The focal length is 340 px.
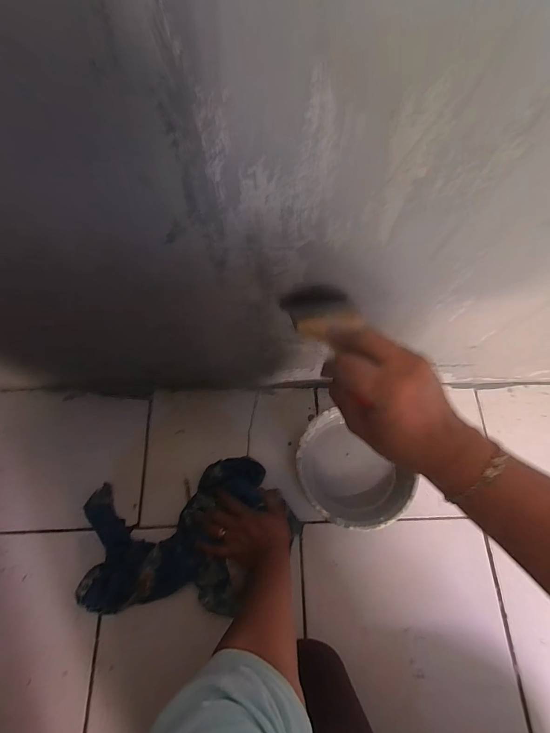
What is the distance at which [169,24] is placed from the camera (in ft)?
0.536

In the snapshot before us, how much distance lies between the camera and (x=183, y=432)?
638 mm

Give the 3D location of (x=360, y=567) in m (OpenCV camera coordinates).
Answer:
(0.143, 0.336, 0.573)

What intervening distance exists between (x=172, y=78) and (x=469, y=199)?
22.3 centimetres

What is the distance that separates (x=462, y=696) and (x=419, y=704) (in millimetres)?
66

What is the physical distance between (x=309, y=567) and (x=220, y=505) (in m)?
0.179

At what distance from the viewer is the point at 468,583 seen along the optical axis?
1.833 ft

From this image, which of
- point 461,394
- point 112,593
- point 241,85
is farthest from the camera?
point 461,394

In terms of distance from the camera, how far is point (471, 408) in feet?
2.198

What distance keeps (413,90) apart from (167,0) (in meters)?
0.132

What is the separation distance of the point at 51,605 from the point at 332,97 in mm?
717

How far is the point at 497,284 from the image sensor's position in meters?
0.367

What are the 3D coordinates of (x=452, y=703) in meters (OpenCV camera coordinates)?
(0.258, 0.492, 0.499)

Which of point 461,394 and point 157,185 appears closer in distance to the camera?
point 157,185

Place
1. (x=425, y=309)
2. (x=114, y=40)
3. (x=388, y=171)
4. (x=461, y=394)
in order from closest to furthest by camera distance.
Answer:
(x=114, y=40), (x=388, y=171), (x=425, y=309), (x=461, y=394)

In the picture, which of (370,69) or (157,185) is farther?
(157,185)

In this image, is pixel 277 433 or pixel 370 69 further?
pixel 277 433

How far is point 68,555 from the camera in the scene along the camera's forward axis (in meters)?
0.539

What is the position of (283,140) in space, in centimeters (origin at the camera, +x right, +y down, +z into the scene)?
(0.5, -14.3, 21.7)

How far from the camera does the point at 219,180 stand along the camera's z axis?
242 millimetres

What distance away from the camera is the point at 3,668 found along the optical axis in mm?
503

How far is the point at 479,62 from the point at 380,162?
0.067 meters

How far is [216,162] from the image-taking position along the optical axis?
0.230 m
